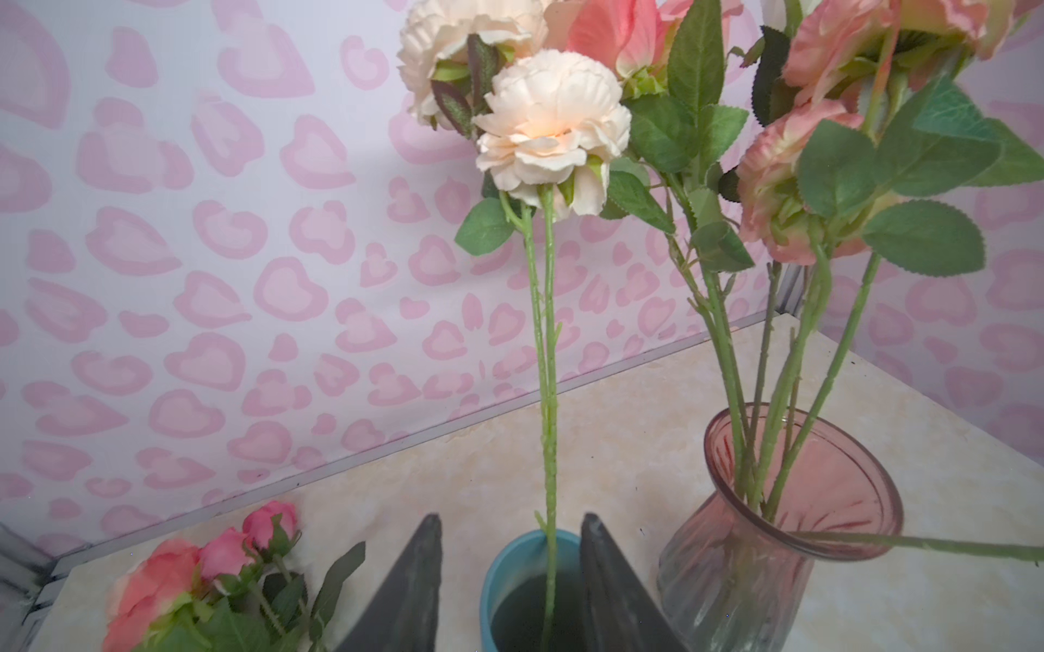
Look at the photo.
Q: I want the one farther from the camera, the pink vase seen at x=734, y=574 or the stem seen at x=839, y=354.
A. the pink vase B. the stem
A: A. the pink vase
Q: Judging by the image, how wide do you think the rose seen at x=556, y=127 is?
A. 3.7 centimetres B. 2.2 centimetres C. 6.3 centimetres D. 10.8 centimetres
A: C. 6.3 centimetres
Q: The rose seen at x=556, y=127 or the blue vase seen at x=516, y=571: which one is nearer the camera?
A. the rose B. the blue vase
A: A. the rose
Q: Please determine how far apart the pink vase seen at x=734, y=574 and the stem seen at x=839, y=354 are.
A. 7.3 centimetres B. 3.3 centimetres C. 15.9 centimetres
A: C. 15.9 centimetres
